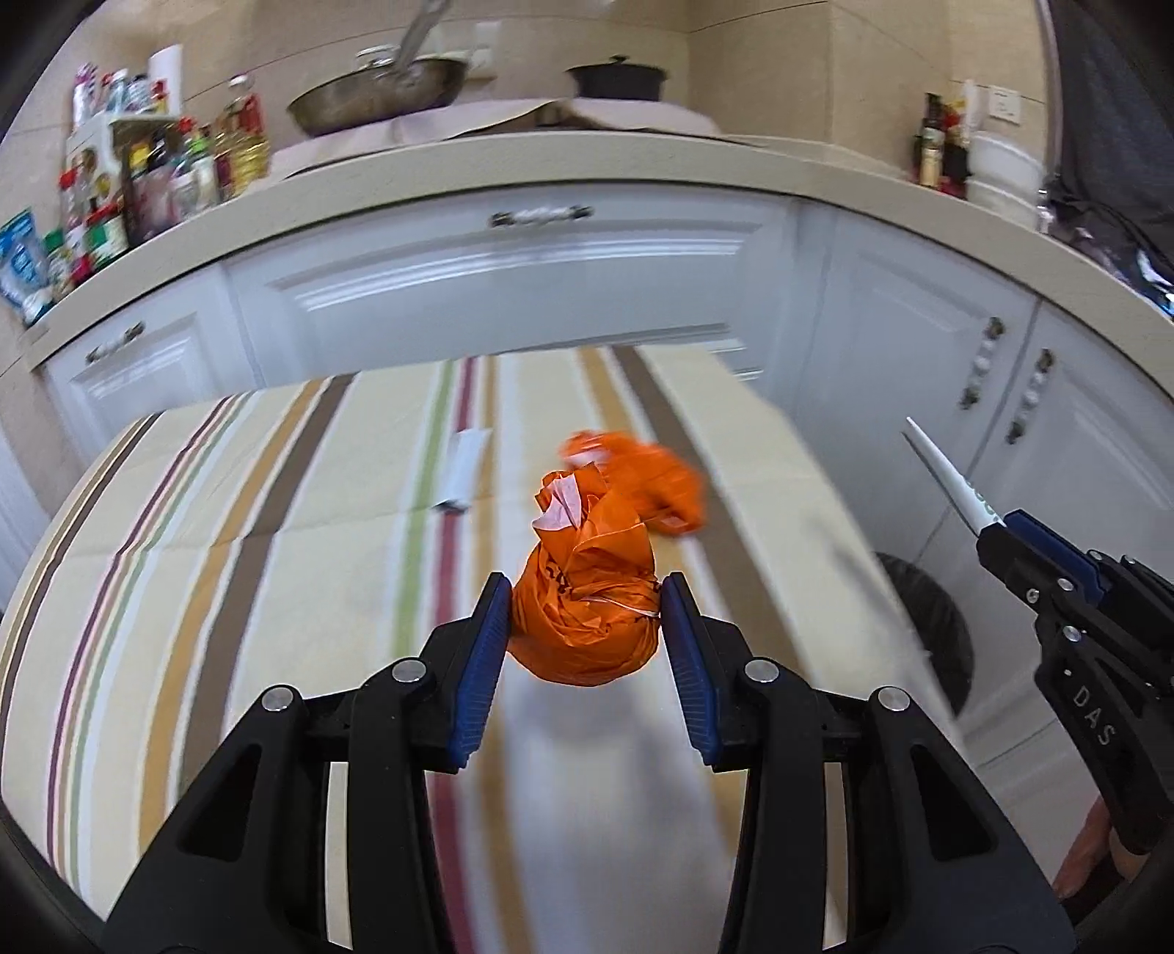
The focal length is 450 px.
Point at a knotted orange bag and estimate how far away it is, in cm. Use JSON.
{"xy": [585, 594], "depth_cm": 10.8}
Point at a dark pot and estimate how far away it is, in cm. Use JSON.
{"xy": [605, 87], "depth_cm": 57.3}
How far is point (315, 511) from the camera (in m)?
0.261
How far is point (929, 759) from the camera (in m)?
0.047
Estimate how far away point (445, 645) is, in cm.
8.7
